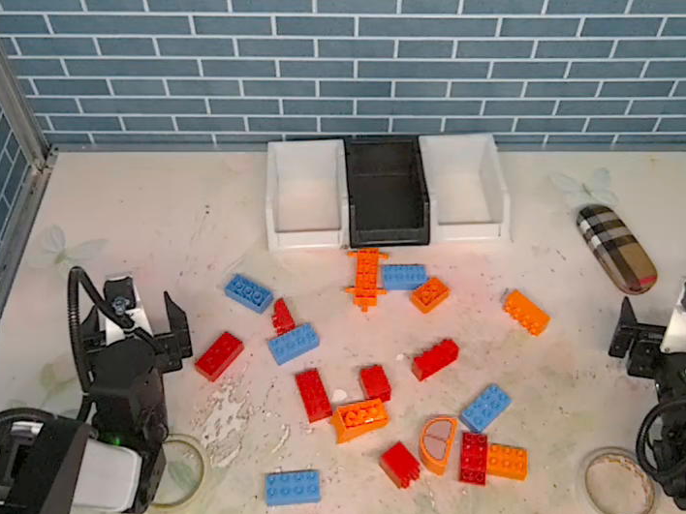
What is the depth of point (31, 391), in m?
0.95
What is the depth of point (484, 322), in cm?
102.0
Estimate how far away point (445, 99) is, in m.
1.19
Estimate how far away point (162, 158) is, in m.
1.23
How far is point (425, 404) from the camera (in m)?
0.94
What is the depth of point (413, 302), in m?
1.03
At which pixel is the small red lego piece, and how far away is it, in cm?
(284, 321), 98.1 cm
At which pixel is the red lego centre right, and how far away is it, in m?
(438, 358), 0.963 m
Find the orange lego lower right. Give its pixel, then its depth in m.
(510, 461), 0.870 m
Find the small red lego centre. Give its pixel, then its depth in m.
(373, 380), 0.934 m
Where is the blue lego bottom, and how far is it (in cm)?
(303, 486), 85.1 cm
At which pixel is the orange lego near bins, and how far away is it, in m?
(428, 296), 1.030 m
